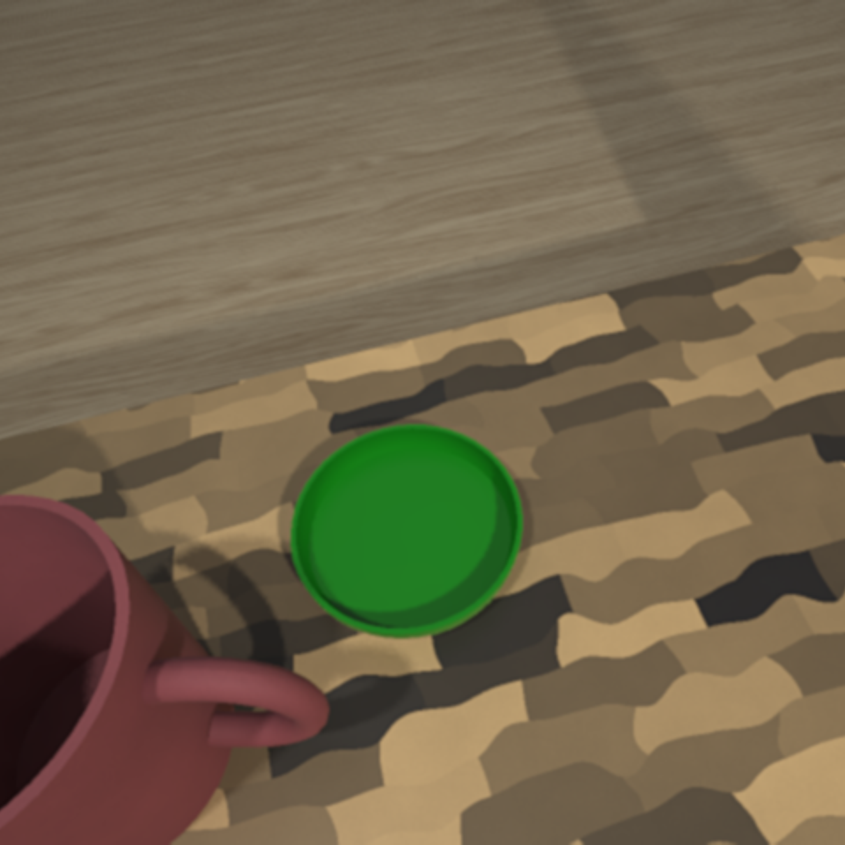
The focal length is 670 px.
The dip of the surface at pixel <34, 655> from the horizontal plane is 86 degrees.
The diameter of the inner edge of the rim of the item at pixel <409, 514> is 8 cm.
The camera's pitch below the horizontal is 54 degrees.
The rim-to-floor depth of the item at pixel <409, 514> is 1 cm.
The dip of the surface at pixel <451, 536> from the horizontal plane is 0 degrees.
